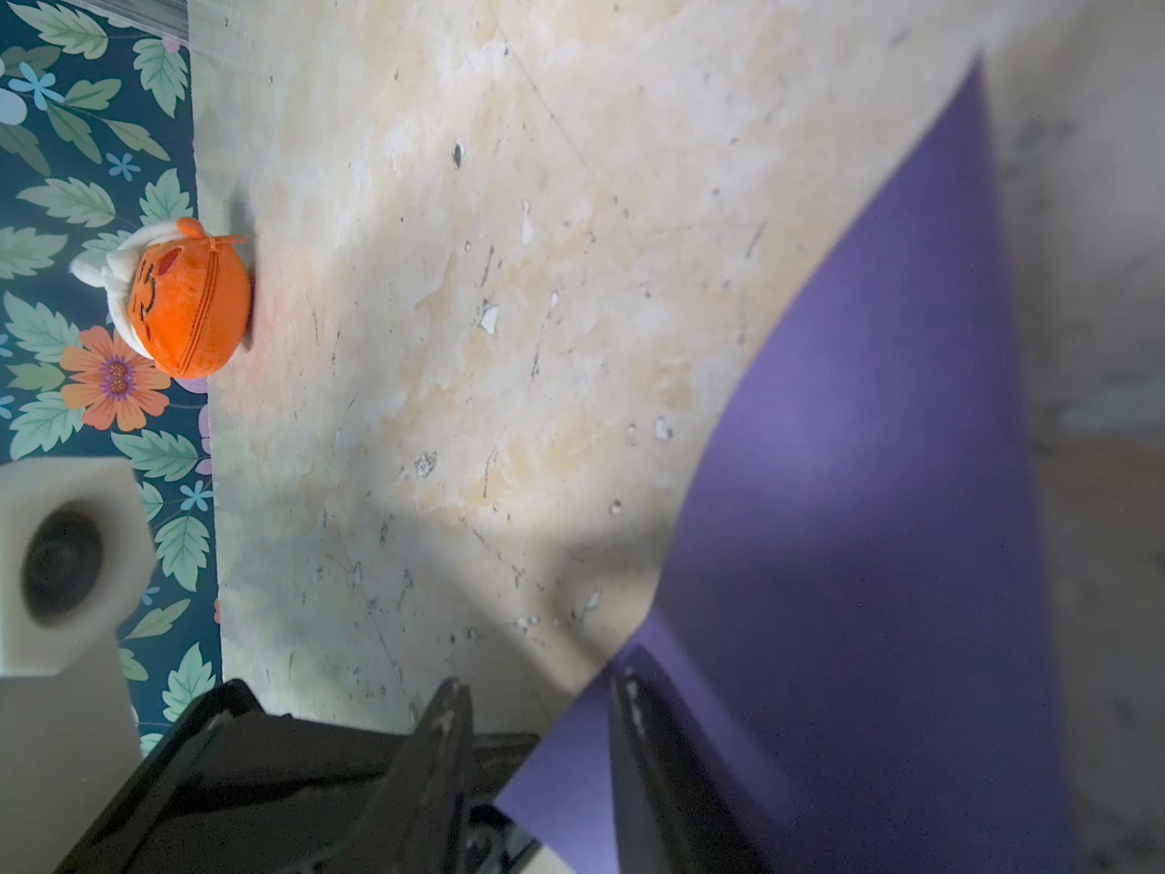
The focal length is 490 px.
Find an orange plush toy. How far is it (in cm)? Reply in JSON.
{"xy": [172, 277], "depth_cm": 28.6}
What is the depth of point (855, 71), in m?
0.062
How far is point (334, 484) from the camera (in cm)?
20.1
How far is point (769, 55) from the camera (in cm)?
7.0
